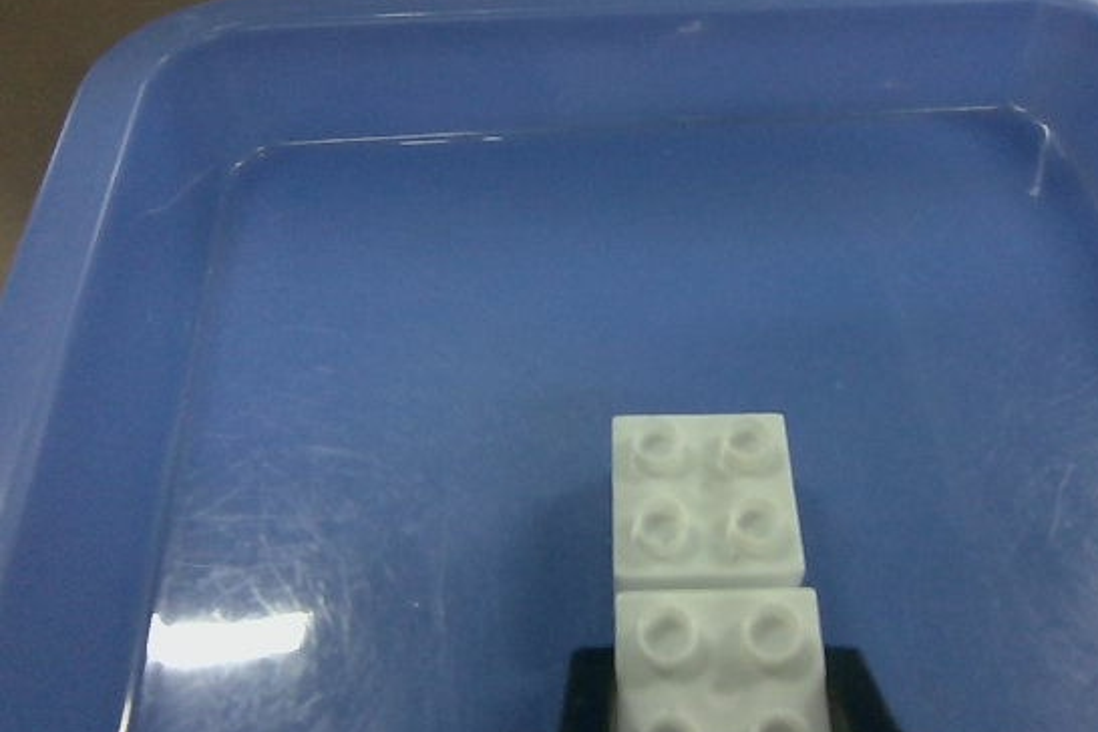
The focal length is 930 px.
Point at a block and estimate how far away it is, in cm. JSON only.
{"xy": [704, 495], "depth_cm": 15.9}
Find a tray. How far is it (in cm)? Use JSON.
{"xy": [364, 248], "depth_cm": 22.1}
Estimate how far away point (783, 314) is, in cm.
21.3
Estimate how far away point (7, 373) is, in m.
0.159
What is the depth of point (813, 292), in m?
0.217
